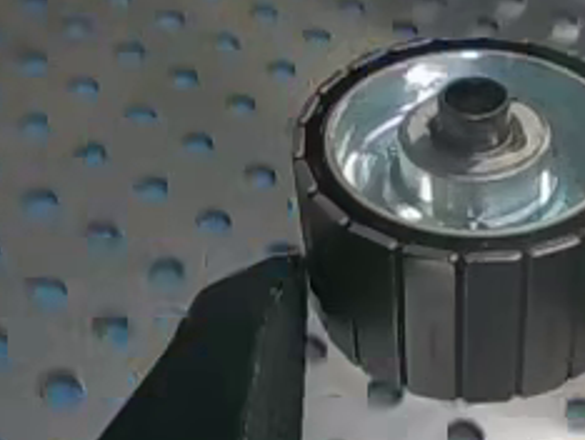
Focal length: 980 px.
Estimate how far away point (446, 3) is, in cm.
22.7
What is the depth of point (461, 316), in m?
0.10
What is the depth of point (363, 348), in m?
0.11
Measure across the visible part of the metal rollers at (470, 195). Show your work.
Real size ≈ 4.1 cm
Endpoints: (446, 398), (490, 40)
Apparent size = √((490 − 446)² + (398 − 40)²) = 361 px
